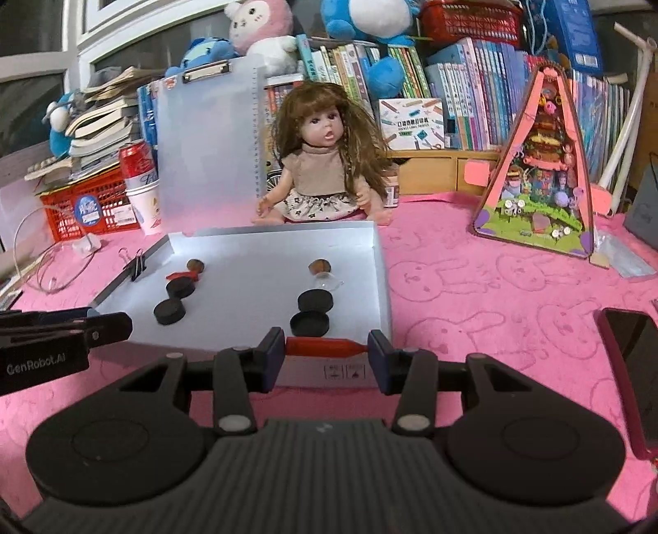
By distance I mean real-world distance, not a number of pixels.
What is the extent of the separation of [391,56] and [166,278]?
0.53m

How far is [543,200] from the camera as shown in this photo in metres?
0.33

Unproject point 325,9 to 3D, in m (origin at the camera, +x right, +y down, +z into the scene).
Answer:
(0.000, -0.499, 0.454)

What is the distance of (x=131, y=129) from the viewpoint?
1.601 feet

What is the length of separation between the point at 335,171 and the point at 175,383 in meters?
0.44

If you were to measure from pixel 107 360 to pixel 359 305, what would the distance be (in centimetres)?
25.3

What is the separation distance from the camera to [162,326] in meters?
0.27

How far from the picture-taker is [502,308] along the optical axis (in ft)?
0.85

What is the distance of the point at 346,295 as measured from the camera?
0.990 ft

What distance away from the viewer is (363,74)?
1.691 ft

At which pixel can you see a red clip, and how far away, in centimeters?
(325, 347), 14.0 centimeters

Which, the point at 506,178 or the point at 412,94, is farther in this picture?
the point at 412,94

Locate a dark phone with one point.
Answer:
(629, 353)

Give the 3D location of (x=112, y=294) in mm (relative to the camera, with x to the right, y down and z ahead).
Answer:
(-250, 38, 294)

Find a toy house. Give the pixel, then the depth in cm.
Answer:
(538,164), 31.4 cm

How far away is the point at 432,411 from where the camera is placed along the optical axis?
2.37 inches

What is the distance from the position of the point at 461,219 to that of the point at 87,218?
2.682ft

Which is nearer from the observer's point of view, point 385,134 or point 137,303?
point 137,303

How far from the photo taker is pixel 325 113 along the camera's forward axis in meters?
0.42

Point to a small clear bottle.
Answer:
[327,281]
